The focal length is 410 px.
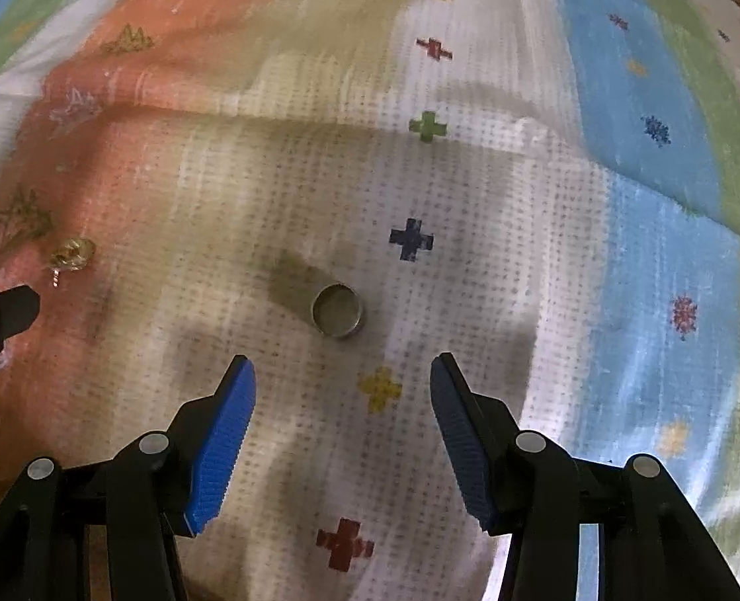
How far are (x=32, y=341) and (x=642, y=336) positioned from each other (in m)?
0.268

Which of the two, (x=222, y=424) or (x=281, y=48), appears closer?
(x=222, y=424)

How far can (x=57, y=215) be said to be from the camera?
149 millimetres

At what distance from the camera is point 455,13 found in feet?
0.623

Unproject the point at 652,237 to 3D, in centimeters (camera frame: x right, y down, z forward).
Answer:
(13.4, -2.6, 15.7)

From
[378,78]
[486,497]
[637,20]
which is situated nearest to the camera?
[486,497]

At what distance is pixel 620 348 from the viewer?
0.479 ft

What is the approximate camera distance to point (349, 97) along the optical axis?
0.168m

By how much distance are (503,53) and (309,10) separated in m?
0.112

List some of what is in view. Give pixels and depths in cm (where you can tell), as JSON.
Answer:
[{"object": "earring", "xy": [71, 254], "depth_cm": 14.5}, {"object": "silver ring", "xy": [338, 309]}]

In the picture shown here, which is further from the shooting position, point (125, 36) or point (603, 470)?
point (125, 36)

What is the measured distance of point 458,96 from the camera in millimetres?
170

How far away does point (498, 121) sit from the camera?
0.166 metres

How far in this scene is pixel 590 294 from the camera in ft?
0.491

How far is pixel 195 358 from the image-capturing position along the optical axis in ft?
0.459

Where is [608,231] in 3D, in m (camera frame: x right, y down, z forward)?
(0.104, -0.028, 0.154)

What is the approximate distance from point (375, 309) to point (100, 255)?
119 millimetres

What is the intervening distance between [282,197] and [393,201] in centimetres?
4.4
